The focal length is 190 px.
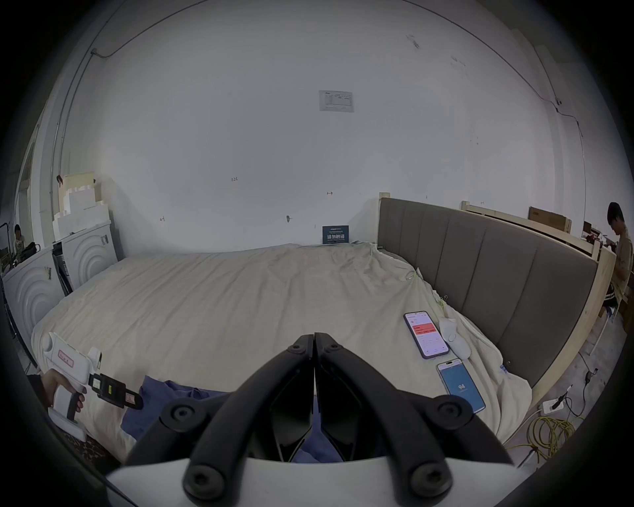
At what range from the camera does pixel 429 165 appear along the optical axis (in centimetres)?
112.7

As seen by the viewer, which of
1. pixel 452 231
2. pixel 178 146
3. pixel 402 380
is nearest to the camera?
pixel 402 380

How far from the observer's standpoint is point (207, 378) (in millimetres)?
308

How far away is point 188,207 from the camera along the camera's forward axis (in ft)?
3.568

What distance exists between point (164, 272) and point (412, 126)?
1828 millimetres

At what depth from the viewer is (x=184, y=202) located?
107.1 centimetres

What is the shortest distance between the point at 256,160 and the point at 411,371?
1.254 meters

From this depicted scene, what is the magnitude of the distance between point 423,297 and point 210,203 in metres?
1.296

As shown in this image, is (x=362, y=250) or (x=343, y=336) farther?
(x=362, y=250)

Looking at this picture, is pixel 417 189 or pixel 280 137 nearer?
pixel 280 137

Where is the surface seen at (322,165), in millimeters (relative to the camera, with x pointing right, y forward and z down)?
(32, 1094, -555)

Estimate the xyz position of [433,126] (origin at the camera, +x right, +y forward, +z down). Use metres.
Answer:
(0.878, 1.022, -0.959)

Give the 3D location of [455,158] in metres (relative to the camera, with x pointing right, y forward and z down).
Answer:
(1.112, 1.108, -0.769)

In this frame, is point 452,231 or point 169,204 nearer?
point 452,231

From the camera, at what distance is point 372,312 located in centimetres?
52.2

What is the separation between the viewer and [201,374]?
1.035 ft

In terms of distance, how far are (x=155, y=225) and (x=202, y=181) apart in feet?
1.832

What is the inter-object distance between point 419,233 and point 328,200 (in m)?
0.656

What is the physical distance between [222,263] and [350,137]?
1.086 metres

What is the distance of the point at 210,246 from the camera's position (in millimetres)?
1190

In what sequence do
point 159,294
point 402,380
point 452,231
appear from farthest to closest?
point 159,294 → point 452,231 → point 402,380

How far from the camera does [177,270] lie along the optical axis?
82.7 centimetres

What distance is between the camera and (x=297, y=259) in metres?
0.947
